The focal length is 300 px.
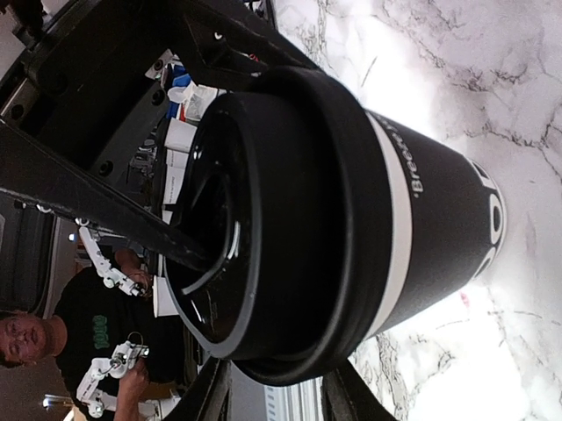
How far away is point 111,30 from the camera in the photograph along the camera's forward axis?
83 mm

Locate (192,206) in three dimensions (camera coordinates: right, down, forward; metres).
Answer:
(-0.023, -0.001, 0.084)

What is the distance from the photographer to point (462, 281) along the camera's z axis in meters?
0.09

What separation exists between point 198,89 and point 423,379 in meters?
0.73

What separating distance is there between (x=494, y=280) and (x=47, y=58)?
0.651 feet

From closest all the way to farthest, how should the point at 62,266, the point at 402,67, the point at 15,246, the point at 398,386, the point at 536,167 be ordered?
1. the point at 536,167
2. the point at 398,386
3. the point at 402,67
4. the point at 15,246
5. the point at 62,266

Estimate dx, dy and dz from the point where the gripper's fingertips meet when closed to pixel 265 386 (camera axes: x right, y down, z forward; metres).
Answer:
(-0.011, 0.164, 0.231)

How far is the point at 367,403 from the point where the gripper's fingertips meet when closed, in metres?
0.04

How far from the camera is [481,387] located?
0.11 meters

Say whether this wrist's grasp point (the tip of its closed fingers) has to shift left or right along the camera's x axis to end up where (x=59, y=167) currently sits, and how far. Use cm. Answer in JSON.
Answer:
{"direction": "left", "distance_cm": 5.7}

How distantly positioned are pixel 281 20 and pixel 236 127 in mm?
415

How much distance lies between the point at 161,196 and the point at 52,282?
4.68 m

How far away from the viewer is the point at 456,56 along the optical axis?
0.14 m

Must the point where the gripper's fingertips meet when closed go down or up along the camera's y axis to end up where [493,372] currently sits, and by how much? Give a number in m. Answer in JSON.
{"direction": "down", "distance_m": 0.027}

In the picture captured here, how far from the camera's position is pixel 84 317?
0.90 m

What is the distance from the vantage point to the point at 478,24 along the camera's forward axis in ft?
0.40

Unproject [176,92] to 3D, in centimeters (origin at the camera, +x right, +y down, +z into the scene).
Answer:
(-25.1, -29.9, 71.5)

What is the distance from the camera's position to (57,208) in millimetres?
65

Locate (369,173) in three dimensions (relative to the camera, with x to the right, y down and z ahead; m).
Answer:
(0.018, -0.007, 0.054)

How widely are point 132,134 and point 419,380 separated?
0.20m

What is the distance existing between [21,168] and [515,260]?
18.7 centimetres

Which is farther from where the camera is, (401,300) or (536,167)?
(536,167)

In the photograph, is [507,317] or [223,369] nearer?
[223,369]

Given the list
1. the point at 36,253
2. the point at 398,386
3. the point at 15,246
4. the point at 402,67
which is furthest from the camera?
the point at 36,253

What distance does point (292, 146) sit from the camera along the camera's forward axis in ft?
0.18

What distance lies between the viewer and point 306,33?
31.0 cm

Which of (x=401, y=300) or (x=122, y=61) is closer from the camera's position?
(x=401, y=300)
